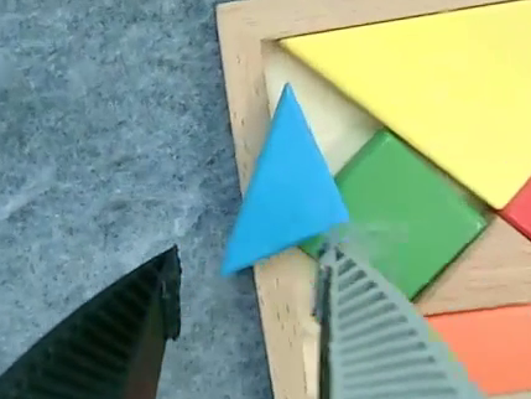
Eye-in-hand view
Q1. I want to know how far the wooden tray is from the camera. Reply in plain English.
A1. 5 inches, roughly.

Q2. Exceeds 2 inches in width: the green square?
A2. No

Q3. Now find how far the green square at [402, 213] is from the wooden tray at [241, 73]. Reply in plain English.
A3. Just about 2 inches.

